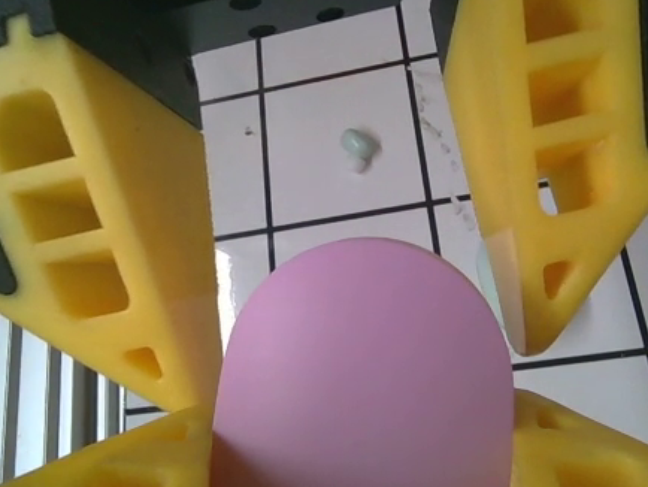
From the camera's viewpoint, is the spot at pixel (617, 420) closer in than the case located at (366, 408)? no
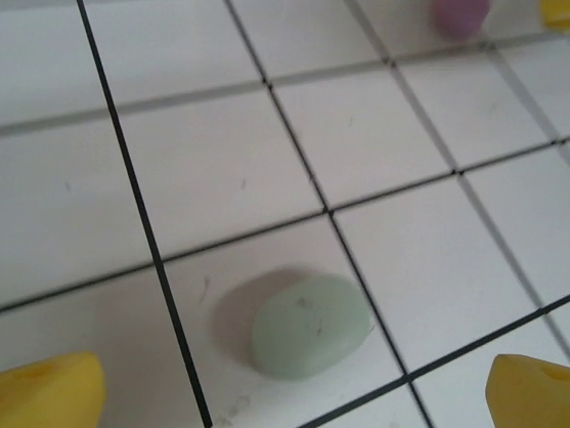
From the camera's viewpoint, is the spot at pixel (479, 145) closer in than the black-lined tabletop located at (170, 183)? no
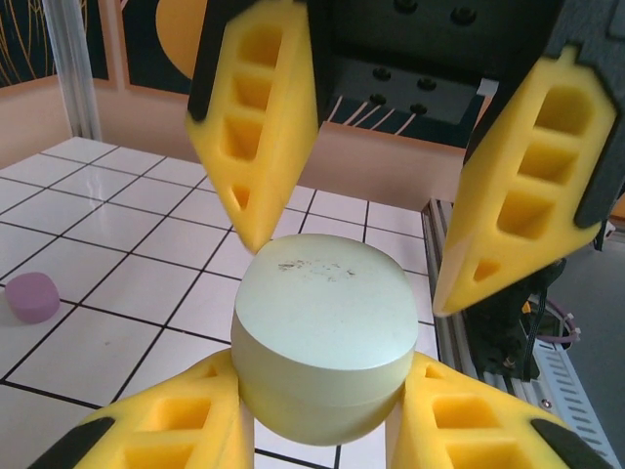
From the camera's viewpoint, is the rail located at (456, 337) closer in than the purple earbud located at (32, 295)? no
